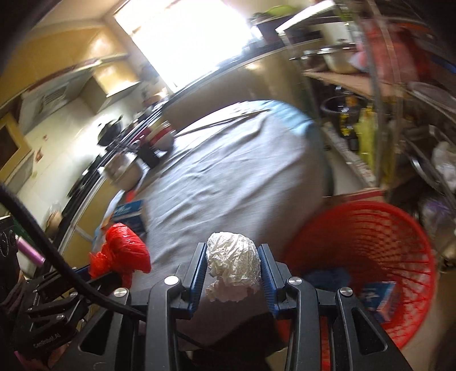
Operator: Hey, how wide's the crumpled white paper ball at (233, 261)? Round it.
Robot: It's about 3 cm across.
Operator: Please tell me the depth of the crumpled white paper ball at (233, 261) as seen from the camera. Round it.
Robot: Roughly 10 cm from the viewpoint.
